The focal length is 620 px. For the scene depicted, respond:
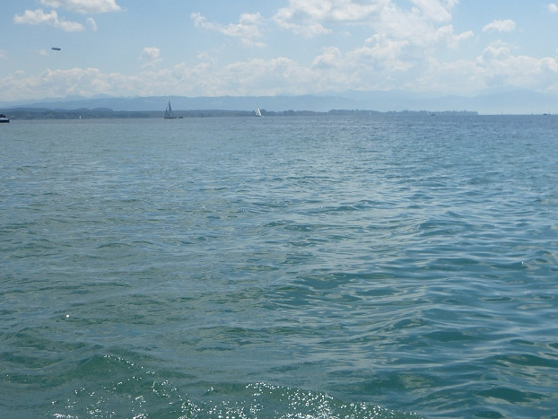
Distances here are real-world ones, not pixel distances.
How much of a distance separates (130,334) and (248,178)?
2480 cm

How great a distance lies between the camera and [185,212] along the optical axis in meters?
23.5

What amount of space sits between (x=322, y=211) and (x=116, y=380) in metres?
15.2

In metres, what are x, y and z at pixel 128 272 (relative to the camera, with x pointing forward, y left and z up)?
(14.93, 3.61, -1.52)

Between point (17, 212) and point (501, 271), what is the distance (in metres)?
17.6

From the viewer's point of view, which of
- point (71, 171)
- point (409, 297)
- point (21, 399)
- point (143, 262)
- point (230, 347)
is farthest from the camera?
point (71, 171)

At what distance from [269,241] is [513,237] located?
7.24 m

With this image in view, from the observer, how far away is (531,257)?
15759 millimetres

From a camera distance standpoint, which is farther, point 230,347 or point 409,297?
point 409,297

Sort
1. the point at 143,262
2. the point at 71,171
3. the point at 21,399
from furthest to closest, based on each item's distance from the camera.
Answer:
1. the point at 71,171
2. the point at 143,262
3. the point at 21,399

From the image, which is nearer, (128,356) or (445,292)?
(128,356)

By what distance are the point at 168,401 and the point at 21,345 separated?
11.1 feet

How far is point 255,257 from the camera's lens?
53.8 ft

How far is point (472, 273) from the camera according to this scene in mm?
14539

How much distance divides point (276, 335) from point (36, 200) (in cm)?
1902

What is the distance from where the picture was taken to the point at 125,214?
2286cm

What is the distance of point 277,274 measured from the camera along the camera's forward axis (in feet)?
48.2

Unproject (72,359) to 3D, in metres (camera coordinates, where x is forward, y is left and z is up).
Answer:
(10.07, 3.37, -2.45)

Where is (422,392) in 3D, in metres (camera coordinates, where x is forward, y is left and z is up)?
(8.83, -2.08, -2.65)

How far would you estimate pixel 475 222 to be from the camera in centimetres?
2092

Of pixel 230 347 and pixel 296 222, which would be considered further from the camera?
pixel 296 222

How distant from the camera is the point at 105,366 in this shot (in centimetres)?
978

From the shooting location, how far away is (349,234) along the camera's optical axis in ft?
63.0
